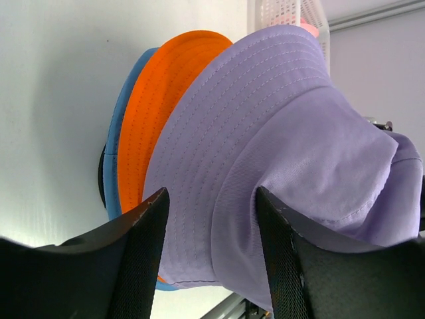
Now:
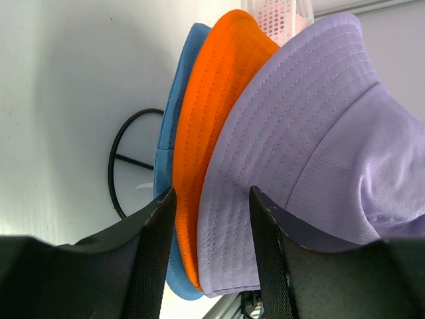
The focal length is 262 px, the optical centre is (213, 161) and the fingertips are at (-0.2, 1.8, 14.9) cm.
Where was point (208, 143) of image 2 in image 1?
[148, 150]
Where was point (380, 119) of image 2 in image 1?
[302, 125]
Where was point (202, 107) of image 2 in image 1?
[141, 119]
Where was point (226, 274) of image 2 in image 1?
[176, 267]
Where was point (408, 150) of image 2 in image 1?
[332, 154]
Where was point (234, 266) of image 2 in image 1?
[179, 260]
